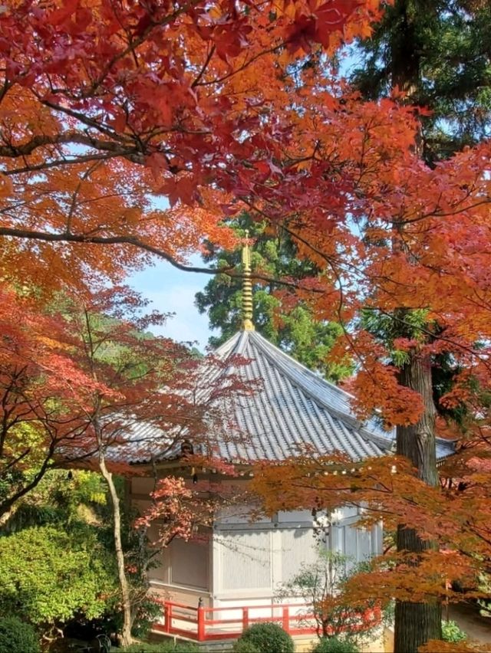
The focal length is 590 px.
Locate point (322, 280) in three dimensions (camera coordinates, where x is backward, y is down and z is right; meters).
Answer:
(-4.70, -0.37, 0.61)

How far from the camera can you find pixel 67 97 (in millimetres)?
2293

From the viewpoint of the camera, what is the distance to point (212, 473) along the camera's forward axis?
909 centimetres

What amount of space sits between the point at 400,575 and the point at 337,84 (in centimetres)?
380

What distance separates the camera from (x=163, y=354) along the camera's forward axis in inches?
285

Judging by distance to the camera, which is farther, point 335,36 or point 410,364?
point 410,364

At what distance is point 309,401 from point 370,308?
7.37 meters

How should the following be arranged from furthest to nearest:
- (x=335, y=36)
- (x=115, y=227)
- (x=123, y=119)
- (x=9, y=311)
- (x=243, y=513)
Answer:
(x=243, y=513) > (x=9, y=311) > (x=115, y=227) > (x=335, y=36) > (x=123, y=119)

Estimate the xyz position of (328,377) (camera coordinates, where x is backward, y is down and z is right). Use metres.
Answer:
(-19.86, 1.71, 2.78)

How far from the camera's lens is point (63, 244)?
5.03 meters

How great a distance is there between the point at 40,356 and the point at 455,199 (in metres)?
4.27

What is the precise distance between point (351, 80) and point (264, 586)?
290 inches

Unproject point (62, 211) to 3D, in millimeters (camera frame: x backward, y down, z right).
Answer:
(-4449, -865, -1370)

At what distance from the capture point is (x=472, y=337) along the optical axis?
178 inches

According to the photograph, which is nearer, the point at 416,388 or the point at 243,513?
the point at 416,388

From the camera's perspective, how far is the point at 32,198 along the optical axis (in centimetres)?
427

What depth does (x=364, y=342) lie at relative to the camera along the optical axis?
552 centimetres

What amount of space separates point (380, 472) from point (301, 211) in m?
2.26

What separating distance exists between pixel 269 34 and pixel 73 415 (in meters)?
5.47

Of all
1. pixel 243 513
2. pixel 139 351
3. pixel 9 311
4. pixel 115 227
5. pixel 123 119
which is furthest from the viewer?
pixel 243 513

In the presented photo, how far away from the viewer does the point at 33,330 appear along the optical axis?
6.27m

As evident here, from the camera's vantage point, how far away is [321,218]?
8.68ft
